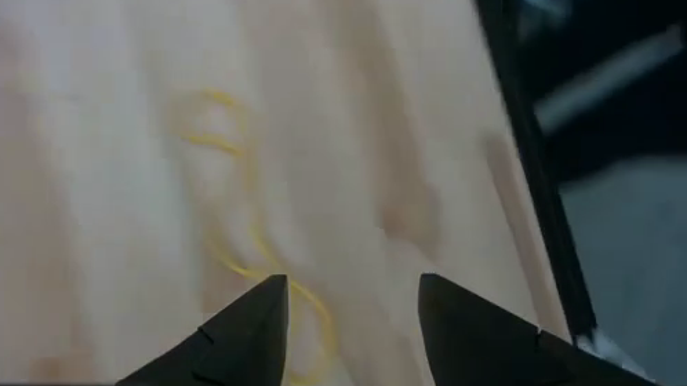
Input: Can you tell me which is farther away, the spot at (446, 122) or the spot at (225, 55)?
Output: Of the spot at (446, 122) and the spot at (225, 55), the more distant from the viewpoint is the spot at (446, 122).
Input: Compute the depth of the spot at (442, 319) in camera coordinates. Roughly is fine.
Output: The estimated depth of the spot at (442, 319) from the camera is 0.09 meters.
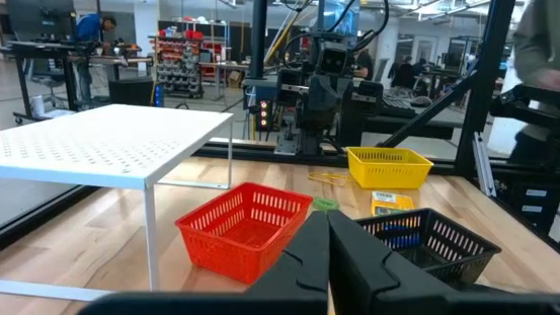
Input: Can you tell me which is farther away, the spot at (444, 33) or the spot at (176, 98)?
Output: Of the spot at (444, 33) and the spot at (176, 98), the more distant from the viewpoint is the spot at (176, 98).
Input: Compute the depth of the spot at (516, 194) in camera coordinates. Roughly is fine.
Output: The estimated depth of the spot at (516, 194) from the camera is 0.73 meters.
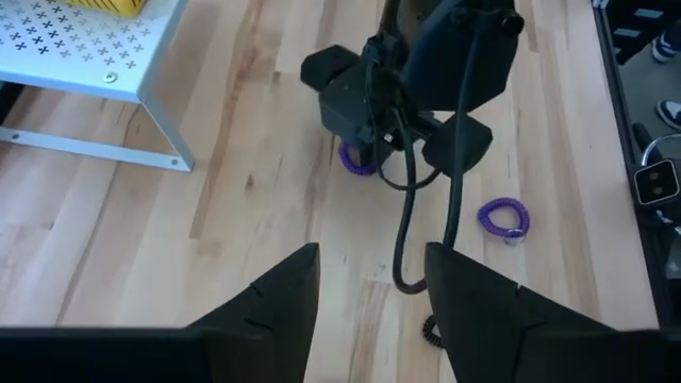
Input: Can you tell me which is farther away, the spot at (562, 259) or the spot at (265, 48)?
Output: Of the spot at (562, 259) and the spot at (265, 48), the more distant from the viewpoint is the spot at (265, 48).
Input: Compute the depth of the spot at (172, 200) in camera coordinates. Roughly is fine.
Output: The estimated depth of the spot at (172, 200) from the camera is 0.36 meters.
